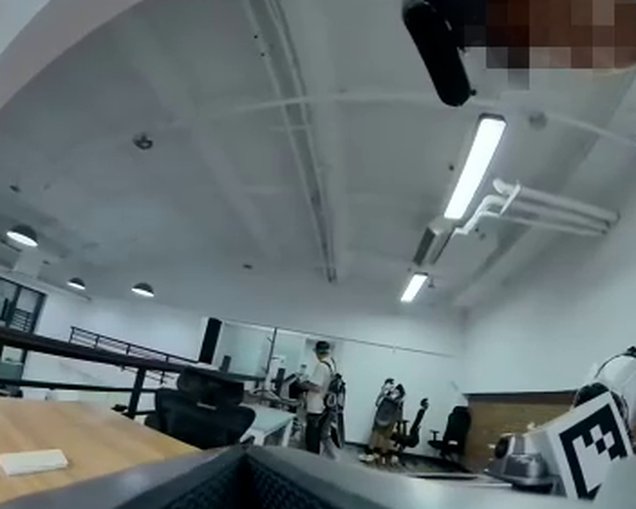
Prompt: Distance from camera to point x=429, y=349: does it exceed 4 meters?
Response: yep

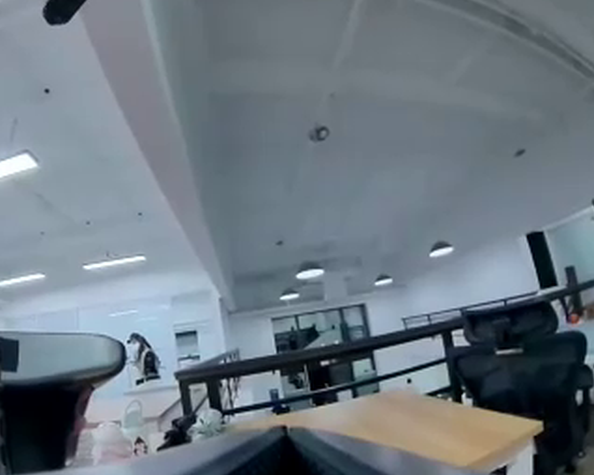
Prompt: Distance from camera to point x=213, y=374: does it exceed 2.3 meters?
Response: nope

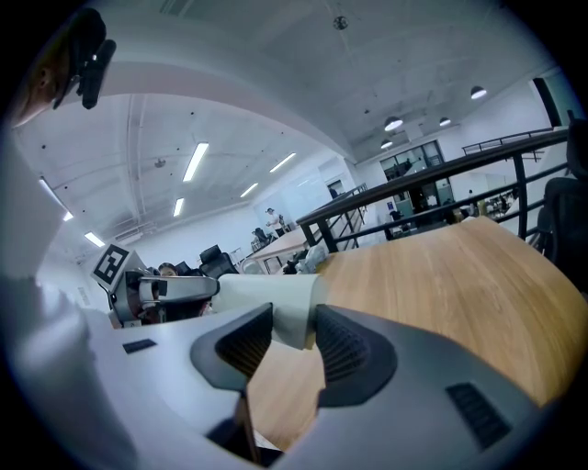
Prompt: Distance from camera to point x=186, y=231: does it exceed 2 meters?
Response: yep

